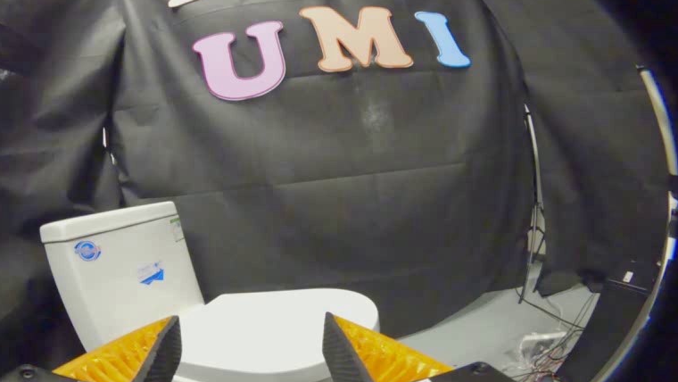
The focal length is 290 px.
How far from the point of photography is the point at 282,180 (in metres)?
0.82

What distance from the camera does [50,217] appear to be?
1.340 feet

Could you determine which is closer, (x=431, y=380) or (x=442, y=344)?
(x=431, y=380)

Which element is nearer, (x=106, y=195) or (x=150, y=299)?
(x=150, y=299)

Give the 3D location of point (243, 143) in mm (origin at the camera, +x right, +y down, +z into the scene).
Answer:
(-270, -163, 810)

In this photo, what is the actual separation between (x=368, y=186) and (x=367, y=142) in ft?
0.48

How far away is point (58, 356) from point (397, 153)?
1124mm

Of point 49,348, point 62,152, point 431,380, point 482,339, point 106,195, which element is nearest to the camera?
point 431,380

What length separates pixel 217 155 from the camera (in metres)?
0.80

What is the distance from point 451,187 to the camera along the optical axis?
88.4 centimetres

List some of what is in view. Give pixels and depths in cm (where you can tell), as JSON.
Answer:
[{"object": "dark flat panel", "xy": [604, 332]}, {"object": "white rectangular ceramic tank", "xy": [122, 273], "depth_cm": 40.9}]

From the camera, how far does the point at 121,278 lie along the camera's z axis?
0.40 meters

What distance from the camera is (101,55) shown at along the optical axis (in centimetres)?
62.6

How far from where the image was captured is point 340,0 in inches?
32.21

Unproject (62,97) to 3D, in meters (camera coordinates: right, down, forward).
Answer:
(-0.717, -0.325, 0.491)

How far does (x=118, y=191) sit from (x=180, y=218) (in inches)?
8.88

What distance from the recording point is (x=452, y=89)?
0.89 m

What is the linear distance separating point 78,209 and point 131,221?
0.693 ft
